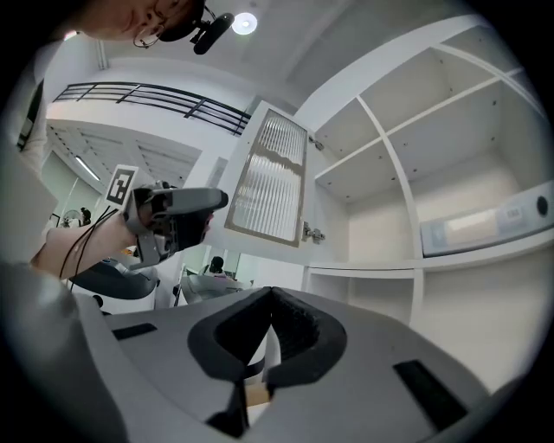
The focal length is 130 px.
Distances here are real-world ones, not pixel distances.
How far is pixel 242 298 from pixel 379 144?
1.466 feet

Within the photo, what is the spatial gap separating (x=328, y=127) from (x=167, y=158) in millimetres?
2552

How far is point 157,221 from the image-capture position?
0.491 ft

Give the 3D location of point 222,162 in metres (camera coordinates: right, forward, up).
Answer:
(-0.653, 1.485, 0.753)

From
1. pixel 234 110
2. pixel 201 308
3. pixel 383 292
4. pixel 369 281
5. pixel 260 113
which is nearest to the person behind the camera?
pixel 201 308

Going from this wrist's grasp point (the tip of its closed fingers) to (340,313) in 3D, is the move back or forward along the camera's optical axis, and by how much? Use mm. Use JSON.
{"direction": "back", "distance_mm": 44}

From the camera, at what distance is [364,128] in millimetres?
469

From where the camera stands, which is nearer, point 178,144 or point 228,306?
point 228,306

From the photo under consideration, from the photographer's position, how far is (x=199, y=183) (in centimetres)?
124.9

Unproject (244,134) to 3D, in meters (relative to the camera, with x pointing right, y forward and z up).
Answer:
(-0.099, 0.372, 0.286)

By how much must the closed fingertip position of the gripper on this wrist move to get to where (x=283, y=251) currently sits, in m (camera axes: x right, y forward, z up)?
(0.029, 0.233, -0.024)

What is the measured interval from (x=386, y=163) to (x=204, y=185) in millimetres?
1474

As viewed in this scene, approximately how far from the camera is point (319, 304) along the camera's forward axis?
0.075 meters

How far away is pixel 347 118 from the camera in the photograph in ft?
1.499

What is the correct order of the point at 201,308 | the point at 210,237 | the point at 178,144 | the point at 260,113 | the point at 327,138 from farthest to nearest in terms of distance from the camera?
the point at 178,144, the point at 327,138, the point at 260,113, the point at 210,237, the point at 201,308

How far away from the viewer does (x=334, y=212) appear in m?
0.496

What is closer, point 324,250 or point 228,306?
point 228,306

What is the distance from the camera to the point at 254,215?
1.077 feet

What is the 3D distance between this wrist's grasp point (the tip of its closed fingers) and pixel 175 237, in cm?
16.7

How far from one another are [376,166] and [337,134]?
0.338 m

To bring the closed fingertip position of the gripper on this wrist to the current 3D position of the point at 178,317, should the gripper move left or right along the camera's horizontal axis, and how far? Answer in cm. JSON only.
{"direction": "left", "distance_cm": 4.0}

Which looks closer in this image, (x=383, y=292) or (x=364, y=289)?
(x=383, y=292)

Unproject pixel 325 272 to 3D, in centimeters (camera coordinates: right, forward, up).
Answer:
(12.9, 31.3, -13.1)

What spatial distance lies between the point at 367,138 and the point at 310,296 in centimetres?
77.2

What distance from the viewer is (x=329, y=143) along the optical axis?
0.606 metres

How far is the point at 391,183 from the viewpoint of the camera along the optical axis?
379mm

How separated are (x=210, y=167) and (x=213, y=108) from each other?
1470mm
